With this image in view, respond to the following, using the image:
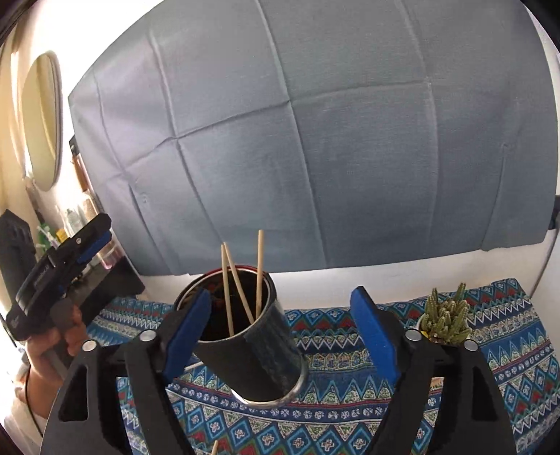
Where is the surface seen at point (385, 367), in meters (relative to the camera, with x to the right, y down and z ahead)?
(0.040, 0.053, 0.065)

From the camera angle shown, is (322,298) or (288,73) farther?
(322,298)

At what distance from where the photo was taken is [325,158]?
1.032ft

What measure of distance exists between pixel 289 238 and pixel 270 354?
24.1 cm

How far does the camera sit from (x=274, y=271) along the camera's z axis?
45.5 cm

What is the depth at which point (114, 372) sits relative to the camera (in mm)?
54

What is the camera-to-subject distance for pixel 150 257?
1.771 ft

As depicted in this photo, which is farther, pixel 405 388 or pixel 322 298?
pixel 322 298

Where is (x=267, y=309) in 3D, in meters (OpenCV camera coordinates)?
(-0.010, 0.067, 0.174)

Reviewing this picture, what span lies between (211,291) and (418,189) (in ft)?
1.081

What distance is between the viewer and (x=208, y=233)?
1.442 ft

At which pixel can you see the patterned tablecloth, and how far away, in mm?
(351, 409), 192 mm

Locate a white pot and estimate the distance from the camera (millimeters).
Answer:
[447,318], 163 millimeters

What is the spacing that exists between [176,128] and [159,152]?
63mm

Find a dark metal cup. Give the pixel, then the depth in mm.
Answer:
(248, 351), 164 mm

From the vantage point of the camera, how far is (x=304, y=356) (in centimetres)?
28.1

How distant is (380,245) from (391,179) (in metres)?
0.122

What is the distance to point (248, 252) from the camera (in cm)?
44.1

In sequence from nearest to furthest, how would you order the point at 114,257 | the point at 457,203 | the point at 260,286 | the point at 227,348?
1. the point at 227,348
2. the point at 260,286
3. the point at 457,203
4. the point at 114,257

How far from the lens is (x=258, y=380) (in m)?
0.188
